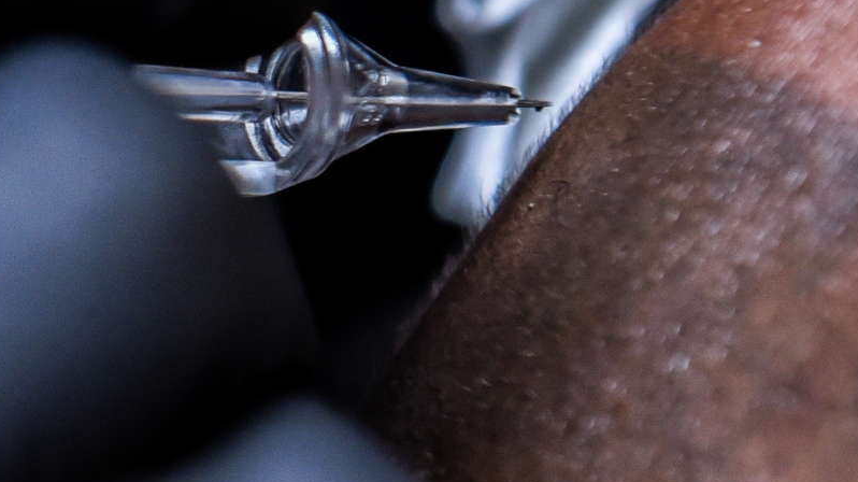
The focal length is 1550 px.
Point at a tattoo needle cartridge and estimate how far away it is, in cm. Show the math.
Pixel: (322, 105)
Opposite edges: (138, 80), (542, 101)
Apparent size = √((542 - 138)² + (101 - 80)²) = 405 px
Actual size ≈ 2.7 cm
Depth = focal length × actual size / apparent size = 1550 × 2.7 / 405 = 10.3 cm
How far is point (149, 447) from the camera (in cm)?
7.8
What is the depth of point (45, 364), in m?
0.07
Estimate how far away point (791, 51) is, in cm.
9.0
